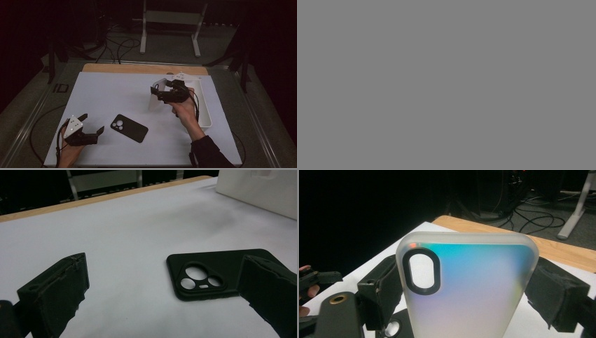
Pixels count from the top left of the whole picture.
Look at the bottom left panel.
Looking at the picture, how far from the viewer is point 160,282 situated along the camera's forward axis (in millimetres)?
200

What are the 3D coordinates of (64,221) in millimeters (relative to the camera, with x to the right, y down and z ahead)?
(-178, -70, 322)

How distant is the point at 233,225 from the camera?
315mm

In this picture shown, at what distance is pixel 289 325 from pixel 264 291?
0.051 ft

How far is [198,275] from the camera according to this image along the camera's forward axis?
0.671 feet

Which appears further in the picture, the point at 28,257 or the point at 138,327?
the point at 28,257

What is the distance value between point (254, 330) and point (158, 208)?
11.93 inches

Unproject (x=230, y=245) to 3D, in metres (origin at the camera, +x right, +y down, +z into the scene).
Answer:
(0.142, -0.016, 0.264)

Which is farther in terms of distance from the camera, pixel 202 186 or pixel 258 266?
pixel 202 186

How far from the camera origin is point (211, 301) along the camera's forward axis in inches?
7.08

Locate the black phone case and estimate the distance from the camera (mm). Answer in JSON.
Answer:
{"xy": [214, 273], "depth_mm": 199}

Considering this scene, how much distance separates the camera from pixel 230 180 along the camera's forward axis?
0.41m

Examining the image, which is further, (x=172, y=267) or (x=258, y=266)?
(x=172, y=267)

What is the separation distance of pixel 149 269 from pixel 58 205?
0.37 m

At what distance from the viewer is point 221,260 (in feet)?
0.72

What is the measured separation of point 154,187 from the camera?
1.853 ft

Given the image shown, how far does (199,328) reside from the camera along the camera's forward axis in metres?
0.15

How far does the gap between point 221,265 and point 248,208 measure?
258mm
